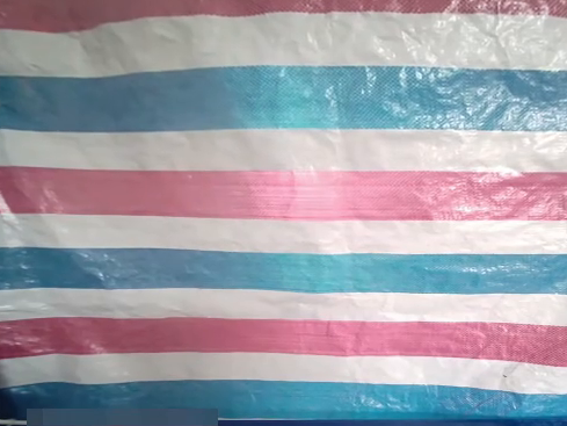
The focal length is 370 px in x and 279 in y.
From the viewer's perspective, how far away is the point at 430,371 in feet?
1.515

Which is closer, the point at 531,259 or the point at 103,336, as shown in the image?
the point at 531,259

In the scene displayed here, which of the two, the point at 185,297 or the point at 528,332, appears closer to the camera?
the point at 528,332

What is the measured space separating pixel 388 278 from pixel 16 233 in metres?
0.499

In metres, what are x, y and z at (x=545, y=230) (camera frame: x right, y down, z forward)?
(0.321, 0.016, 0.406)

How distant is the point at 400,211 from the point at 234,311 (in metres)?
0.315

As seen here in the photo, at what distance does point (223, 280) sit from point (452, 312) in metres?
0.331

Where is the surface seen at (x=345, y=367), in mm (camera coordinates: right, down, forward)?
(78, 297, 506)

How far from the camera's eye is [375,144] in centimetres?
44.5

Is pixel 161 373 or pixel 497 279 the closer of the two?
pixel 497 279

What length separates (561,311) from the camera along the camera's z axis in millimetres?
397

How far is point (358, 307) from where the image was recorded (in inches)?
19.64

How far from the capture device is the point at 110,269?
24.28 inches

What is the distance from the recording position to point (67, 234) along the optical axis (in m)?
0.632

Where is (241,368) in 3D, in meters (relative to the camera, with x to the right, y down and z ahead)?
(-0.070, 0.308, 0.564)

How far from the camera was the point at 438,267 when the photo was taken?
17.65 inches

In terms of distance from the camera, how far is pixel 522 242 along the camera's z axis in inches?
16.31

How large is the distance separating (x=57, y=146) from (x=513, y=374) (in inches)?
28.23

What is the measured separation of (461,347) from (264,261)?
12.60 inches

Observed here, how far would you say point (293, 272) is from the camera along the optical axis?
1.712ft

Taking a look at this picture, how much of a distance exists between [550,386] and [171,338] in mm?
572
